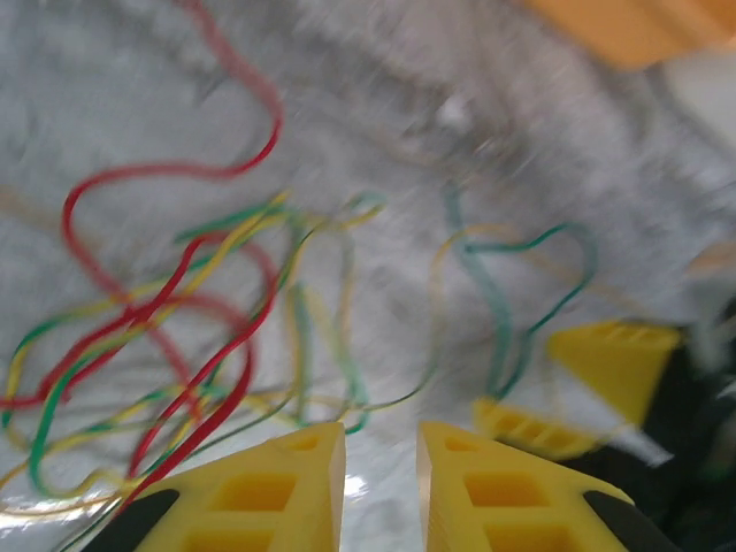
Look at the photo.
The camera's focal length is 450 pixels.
Looking through the camera, pixel x=407, y=122 is about 22.9 cm away.
A string stretched from pixel x=465, y=64 to pixel x=407, y=122 would measure 5.7 cm.
The actual distance between pixel x=64, y=528 and pixel x=52, y=48 is close to 16.3 cm.
Of pixel x=465, y=64 and pixel x=52, y=48, the one with the larger depth is pixel x=465, y=64.
From where the picture was taken, pixel x=64, y=528 is about 15.1 cm away.
In this image, the depth of pixel x=550, y=274 is roughly 28.6 cm.
Along the camera's viewing axis, pixel x=286, y=305 is 19.4 cm out.
Going straight from pixel x=16, y=324 to pixel x=550, y=274 covers 26.9 cm.
